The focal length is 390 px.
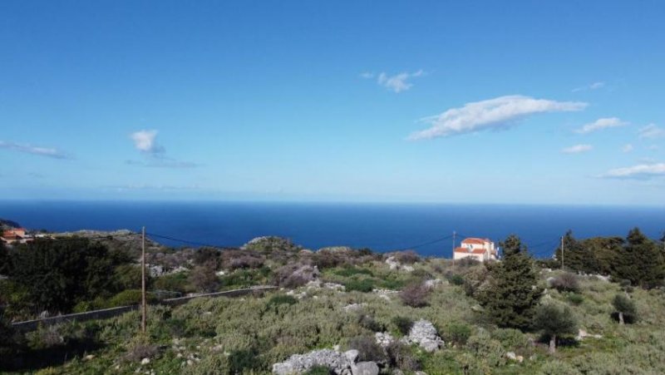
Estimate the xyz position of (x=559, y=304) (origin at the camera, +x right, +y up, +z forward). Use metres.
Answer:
(12.24, -6.31, 20.84)

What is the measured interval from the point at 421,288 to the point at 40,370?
17.5 meters

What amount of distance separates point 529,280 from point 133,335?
15897 millimetres

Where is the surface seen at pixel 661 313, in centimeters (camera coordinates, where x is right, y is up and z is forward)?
(1799, -691, 2119)

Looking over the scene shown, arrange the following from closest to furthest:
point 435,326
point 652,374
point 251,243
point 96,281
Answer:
point 652,374 < point 435,326 < point 96,281 < point 251,243

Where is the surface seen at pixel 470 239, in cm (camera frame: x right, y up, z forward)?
(2217, -831, 6241)

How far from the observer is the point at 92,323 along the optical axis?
15422mm

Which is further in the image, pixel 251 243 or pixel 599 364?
pixel 251 243

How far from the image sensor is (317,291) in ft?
77.1

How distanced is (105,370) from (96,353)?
175 centimetres

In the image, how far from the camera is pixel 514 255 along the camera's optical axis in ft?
53.7

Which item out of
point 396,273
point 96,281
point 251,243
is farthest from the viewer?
point 251,243

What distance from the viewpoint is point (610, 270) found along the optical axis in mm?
35406

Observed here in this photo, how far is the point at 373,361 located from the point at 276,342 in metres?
3.71

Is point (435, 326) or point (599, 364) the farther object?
point (435, 326)

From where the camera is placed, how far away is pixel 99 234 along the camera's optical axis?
45.5 meters

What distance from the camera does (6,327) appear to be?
12.0m

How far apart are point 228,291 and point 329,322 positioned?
10.2 m

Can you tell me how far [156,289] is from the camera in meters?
23.9

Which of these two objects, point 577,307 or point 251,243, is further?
point 251,243

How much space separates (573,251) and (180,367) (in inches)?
1848

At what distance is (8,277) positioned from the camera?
2102 cm

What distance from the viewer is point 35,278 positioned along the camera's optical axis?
727 inches
